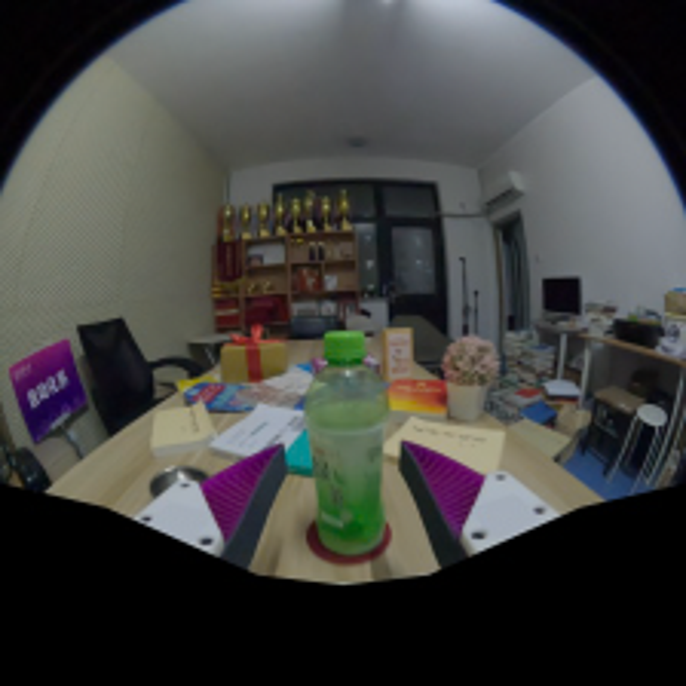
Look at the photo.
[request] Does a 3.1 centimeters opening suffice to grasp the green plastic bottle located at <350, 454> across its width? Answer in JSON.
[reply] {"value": false}
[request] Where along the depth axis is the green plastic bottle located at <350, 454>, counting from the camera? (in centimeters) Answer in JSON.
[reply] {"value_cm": 15.5}
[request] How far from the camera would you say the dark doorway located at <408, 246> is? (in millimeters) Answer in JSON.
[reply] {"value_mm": 3379}
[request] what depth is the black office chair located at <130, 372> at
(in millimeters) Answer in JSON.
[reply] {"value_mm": 1153}
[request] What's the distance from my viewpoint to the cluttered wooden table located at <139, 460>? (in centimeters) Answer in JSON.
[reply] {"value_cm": 30.9}
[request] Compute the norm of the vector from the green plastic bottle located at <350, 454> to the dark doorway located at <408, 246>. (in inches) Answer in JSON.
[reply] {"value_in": 141.7}
